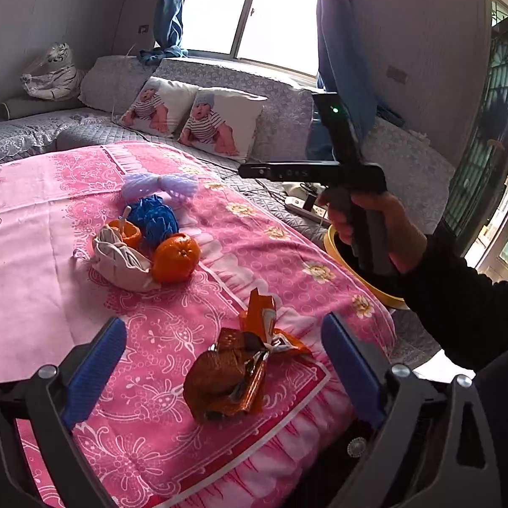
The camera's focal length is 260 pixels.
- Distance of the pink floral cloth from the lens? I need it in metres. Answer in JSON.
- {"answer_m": 0.241}
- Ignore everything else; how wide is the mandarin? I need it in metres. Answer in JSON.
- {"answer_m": 0.047}
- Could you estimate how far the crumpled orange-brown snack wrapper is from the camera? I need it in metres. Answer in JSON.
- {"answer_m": 0.162}
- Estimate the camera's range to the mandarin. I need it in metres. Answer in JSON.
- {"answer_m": 0.271}
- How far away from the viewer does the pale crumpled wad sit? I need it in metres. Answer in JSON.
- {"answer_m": 0.239}
